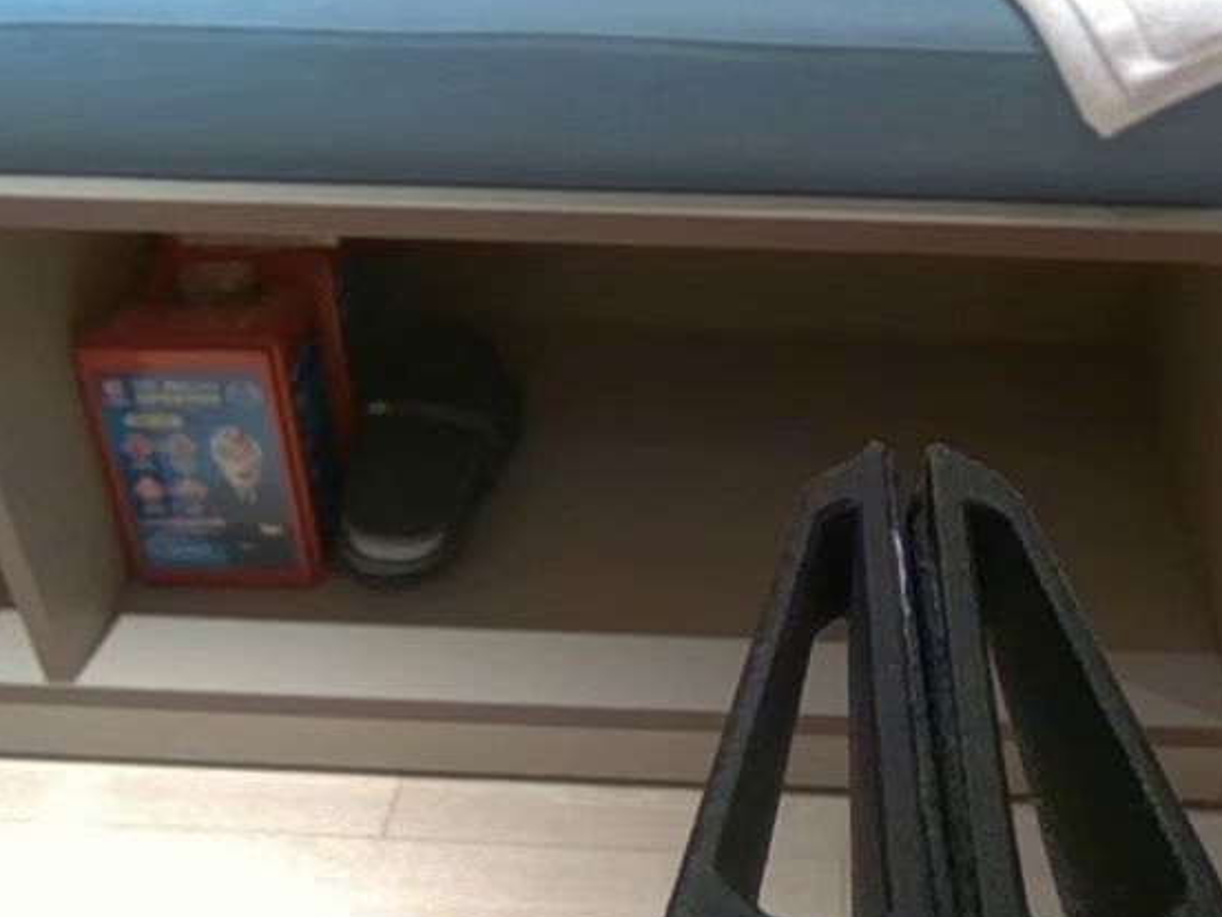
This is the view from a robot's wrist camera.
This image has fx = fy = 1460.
How wide does the hand have to open to take the dark slipper?
A) 50.9 centimeters
B) 10.8 centimeters
C) 23.5 centimeters
B) 10.8 centimeters
